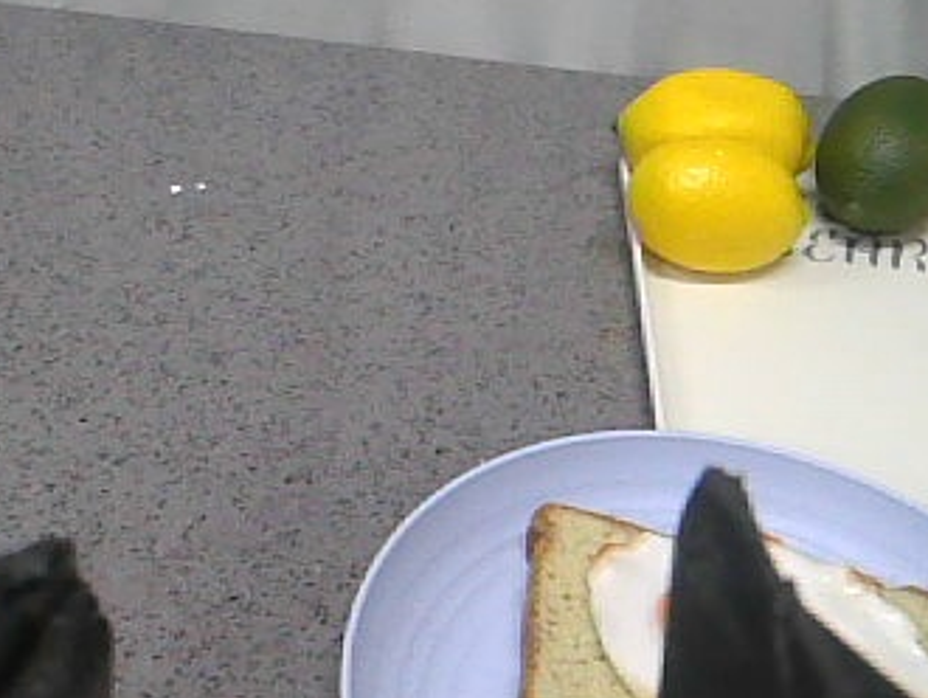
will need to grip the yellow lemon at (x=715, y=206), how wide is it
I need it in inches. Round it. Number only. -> 3
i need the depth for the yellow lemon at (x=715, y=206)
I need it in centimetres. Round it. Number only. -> 58
